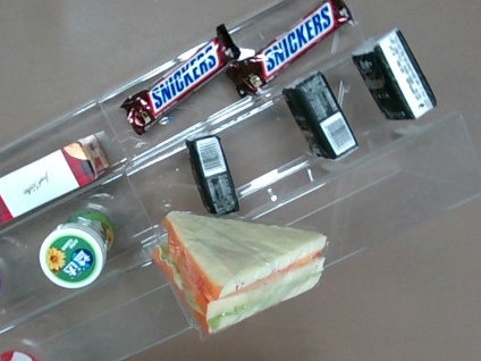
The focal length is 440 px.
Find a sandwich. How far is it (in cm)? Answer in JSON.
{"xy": [231, 269], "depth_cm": 30.3}
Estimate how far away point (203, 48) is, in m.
0.446
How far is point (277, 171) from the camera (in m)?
0.522
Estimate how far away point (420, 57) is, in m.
0.492
